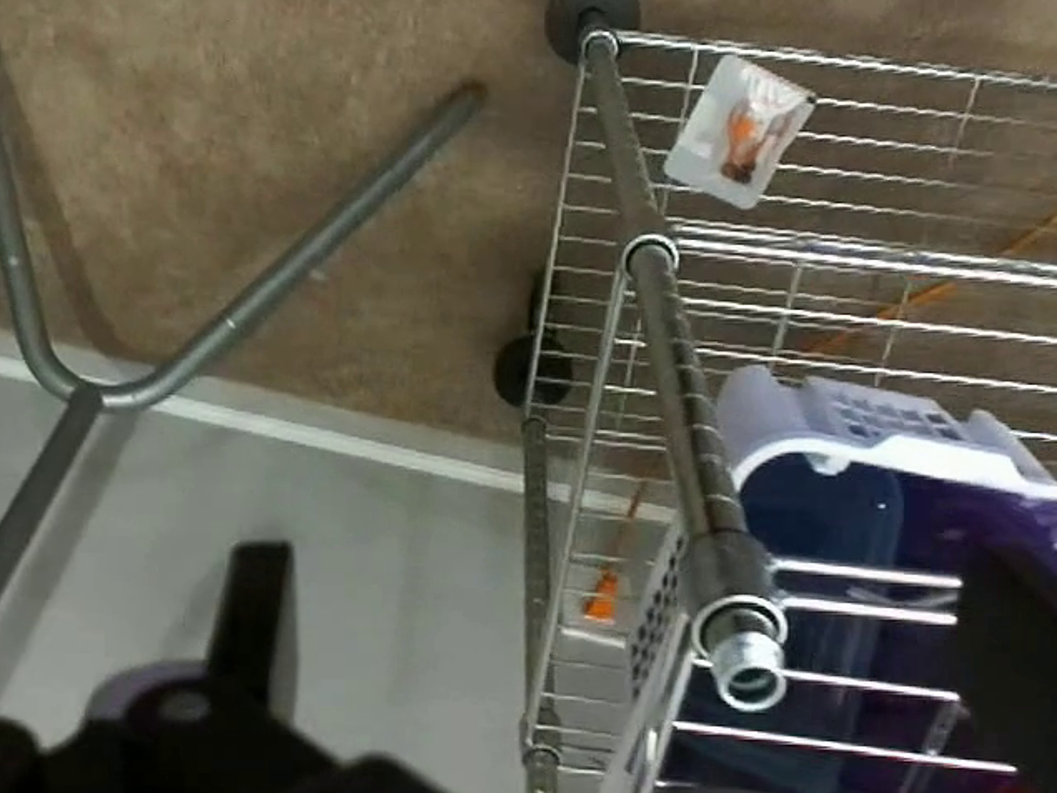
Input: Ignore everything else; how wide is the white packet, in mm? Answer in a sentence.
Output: For the white packet, the width is 89 mm.
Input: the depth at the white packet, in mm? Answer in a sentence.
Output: From the viewpoint of this photo, the white packet is 1085 mm away.
